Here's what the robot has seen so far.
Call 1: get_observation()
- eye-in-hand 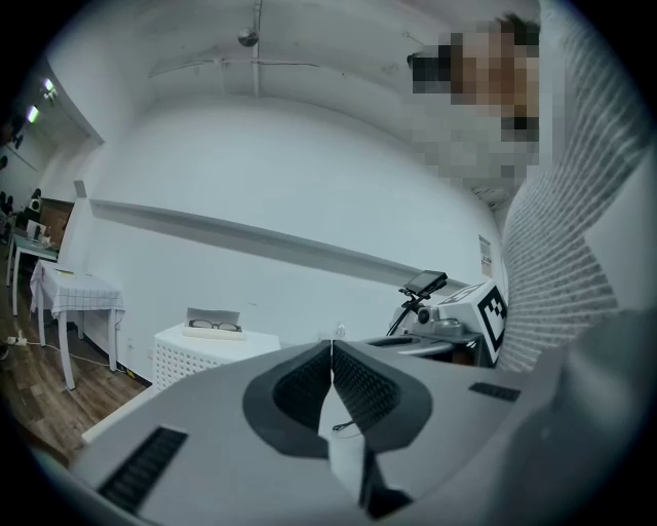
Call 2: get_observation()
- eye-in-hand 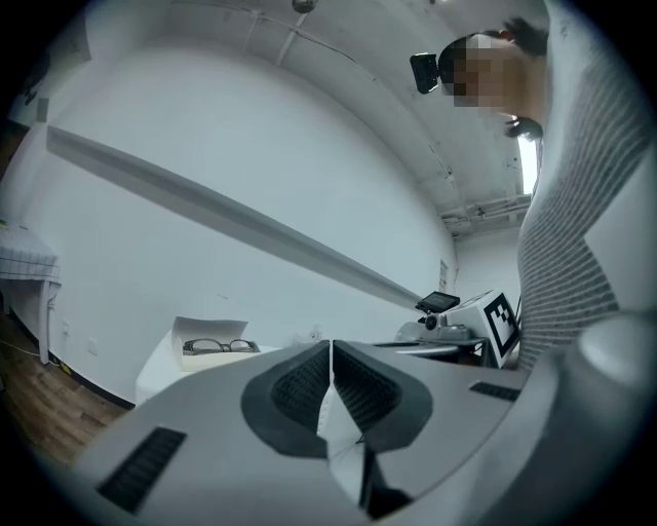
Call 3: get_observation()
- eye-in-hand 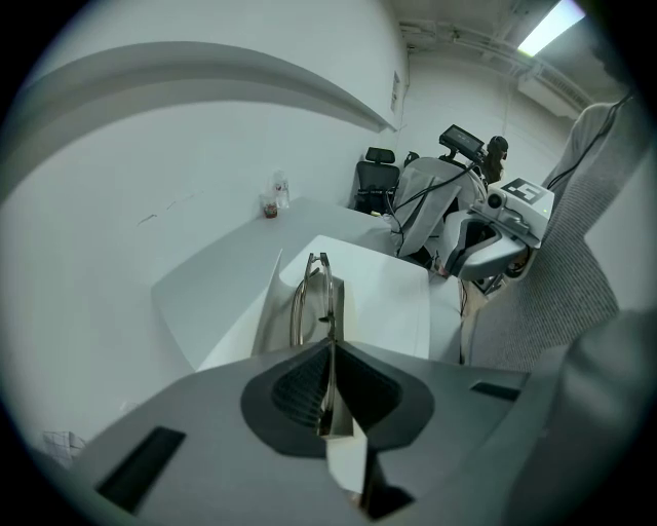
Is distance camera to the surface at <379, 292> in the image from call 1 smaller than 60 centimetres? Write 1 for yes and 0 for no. 0
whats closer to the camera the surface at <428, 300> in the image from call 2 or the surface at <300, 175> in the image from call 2 the surface at <428, 300> in the image from call 2
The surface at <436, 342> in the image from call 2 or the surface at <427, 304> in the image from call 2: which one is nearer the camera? the surface at <436, 342> in the image from call 2
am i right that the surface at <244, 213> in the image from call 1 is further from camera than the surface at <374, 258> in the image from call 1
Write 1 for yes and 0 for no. 0
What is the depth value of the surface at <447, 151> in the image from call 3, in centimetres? 166.9 centimetres
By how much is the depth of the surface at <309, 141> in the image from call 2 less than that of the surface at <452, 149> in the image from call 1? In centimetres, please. 44.8 centimetres
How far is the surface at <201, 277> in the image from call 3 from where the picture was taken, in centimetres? 48.1 centimetres
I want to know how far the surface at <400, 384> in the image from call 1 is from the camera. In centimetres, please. 5.5 centimetres
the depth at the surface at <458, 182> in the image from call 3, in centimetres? 32.5 centimetres
